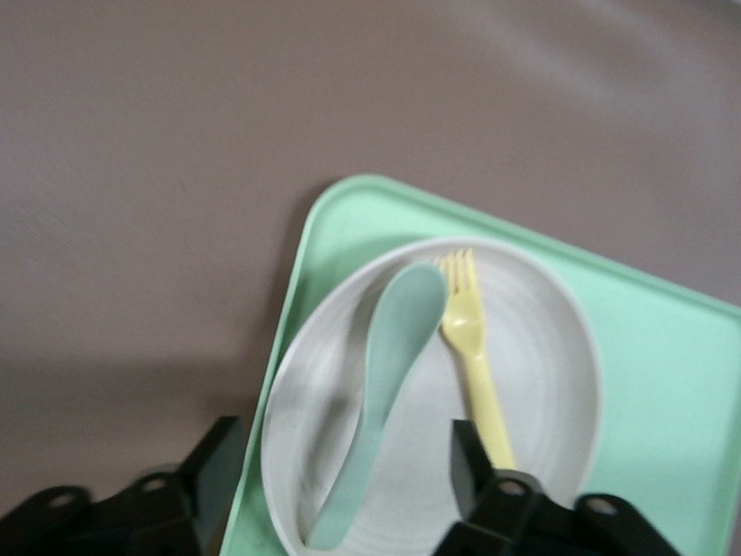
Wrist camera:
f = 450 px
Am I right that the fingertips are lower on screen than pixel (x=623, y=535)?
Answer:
no
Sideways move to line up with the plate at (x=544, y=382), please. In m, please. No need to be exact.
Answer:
right 0.11 m
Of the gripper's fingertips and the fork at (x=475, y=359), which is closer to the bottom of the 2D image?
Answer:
the gripper's fingertips
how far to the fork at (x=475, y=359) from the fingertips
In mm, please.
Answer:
111 mm
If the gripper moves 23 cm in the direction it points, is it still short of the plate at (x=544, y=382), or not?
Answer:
no
